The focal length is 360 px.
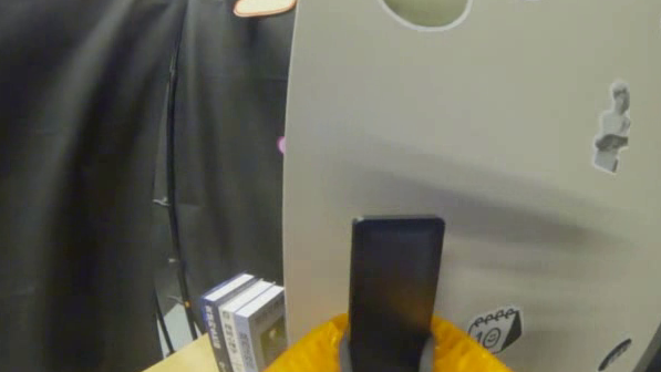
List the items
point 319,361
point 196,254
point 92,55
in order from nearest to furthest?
point 319,361, point 92,55, point 196,254

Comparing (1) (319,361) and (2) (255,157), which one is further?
(2) (255,157)

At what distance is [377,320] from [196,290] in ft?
3.355

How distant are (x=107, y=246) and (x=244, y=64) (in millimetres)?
634

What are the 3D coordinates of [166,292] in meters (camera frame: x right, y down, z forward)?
(-0.514, 0.371, 0.993)

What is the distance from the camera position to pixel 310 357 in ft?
0.358

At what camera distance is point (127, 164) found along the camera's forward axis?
0.842 metres

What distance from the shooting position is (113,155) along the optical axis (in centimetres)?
80.0

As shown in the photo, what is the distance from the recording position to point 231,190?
87.5cm

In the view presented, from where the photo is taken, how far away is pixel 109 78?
28.76 inches

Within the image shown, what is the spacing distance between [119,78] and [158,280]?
0.652 m

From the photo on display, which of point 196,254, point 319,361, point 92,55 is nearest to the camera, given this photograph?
point 319,361

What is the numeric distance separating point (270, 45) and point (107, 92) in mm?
425

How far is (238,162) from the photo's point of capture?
33.60 inches

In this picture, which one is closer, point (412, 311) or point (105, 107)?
point (412, 311)

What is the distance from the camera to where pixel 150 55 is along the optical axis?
31.98 inches

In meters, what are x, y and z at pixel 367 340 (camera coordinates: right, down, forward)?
(0.011, 0.065, 0.121)

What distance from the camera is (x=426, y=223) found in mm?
118

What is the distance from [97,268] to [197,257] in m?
0.299

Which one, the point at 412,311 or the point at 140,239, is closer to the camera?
the point at 412,311

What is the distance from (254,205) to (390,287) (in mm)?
766

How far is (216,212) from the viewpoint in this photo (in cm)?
90.7

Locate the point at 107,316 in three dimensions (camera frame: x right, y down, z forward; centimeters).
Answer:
(-64.2, 41.2, 81.5)
